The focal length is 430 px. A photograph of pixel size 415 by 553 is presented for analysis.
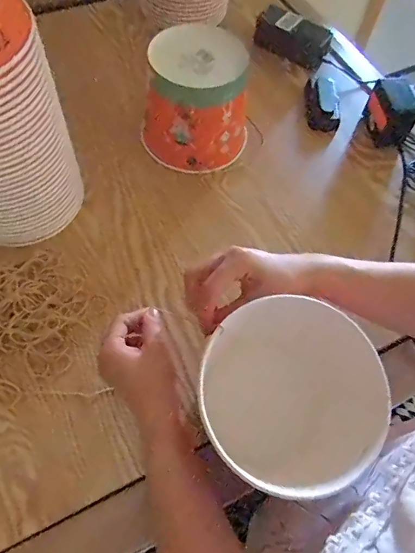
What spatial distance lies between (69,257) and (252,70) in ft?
1.46

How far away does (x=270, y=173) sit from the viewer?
65.8 centimetres

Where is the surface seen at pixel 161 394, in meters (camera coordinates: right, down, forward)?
(-0.043, 0.111, 0.404)

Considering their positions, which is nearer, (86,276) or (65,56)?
(86,276)

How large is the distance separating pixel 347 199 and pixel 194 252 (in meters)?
0.26

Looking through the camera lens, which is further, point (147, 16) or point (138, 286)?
point (147, 16)

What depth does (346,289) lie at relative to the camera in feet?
1.45

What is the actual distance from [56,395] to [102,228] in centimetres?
22.7

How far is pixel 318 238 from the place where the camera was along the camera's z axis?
604mm

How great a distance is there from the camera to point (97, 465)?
1.457 feet

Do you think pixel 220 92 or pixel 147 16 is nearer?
pixel 220 92

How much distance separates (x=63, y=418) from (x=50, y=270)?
0.593ft

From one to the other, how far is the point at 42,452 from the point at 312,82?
0.67 meters

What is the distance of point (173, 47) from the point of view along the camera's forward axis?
21.97 inches

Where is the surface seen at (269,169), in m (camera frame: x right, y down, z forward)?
(0.096, -0.166, 0.660)

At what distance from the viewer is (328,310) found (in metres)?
0.38

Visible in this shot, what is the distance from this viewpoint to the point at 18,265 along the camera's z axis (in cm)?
52.7

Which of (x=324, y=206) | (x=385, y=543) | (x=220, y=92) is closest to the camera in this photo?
(x=385, y=543)

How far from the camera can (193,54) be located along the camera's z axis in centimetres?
56.6

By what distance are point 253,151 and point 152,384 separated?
1.368 ft

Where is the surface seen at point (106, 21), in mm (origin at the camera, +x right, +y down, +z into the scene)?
(-190, -479, 803)

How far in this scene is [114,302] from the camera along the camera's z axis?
0.53 metres

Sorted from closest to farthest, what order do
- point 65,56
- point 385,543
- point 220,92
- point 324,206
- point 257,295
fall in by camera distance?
point 385,543 → point 257,295 → point 220,92 → point 324,206 → point 65,56
